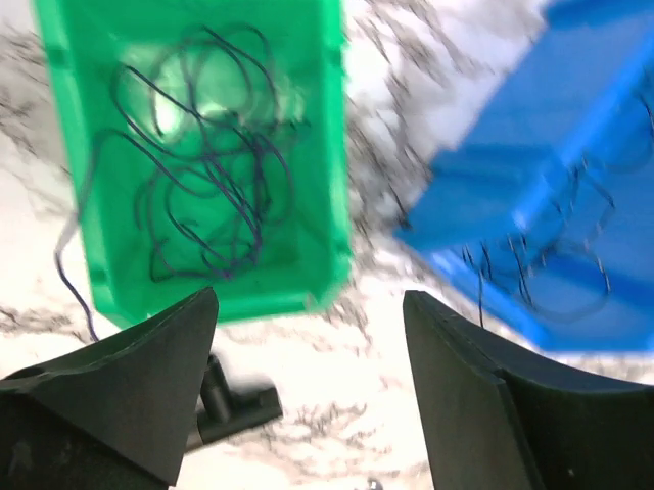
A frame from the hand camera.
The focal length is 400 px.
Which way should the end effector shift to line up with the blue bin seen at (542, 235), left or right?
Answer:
right
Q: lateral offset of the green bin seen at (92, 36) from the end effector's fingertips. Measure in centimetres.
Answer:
9.9 cm to the left
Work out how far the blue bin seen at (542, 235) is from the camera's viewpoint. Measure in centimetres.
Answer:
32.8 cm
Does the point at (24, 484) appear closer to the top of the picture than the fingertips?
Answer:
no
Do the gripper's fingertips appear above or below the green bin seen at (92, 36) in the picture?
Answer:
below
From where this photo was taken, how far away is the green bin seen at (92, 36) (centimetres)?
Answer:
17.6 cm
